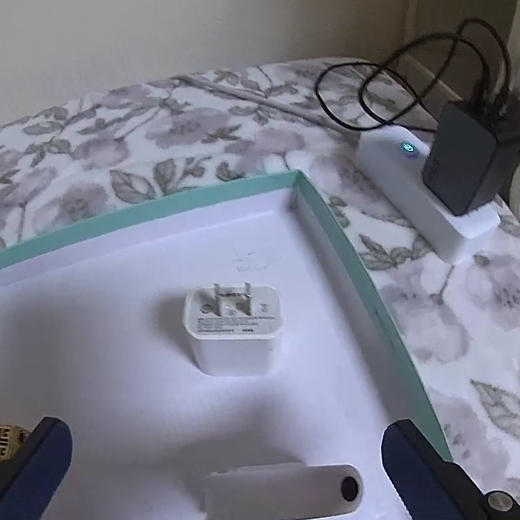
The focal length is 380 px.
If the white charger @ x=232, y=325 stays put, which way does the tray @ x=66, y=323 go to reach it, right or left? right
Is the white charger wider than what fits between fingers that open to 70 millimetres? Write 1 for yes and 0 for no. 0
